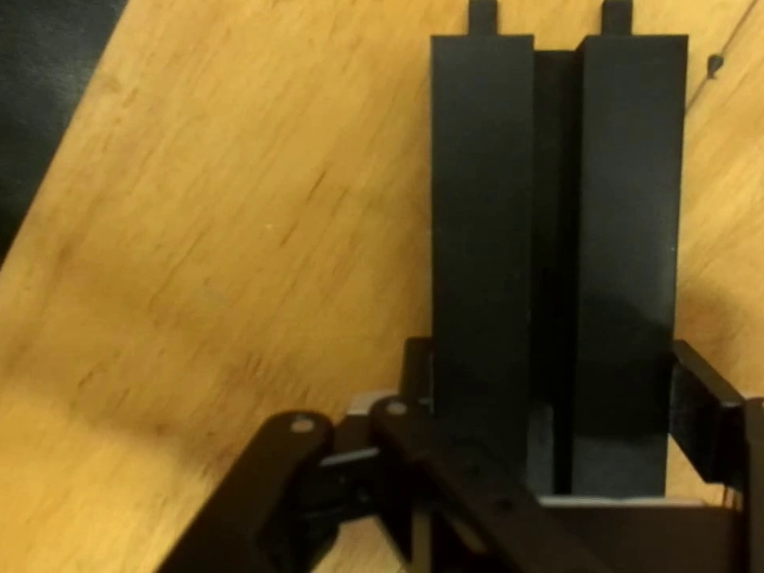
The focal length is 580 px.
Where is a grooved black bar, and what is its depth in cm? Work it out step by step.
Pixel: (633, 64)
Edge pixels: (578, 264), (675, 266)
Size in pixels = √((675 - 578)² + (266 - 264)²) = 97 px
Physical size ≈ 2.5 cm
Distance = focal length · physical size / size in pixels = 580 · 2.5 / 97 = 14.9 cm
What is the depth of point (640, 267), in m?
0.15
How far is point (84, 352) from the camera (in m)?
0.17
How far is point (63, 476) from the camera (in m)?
0.17
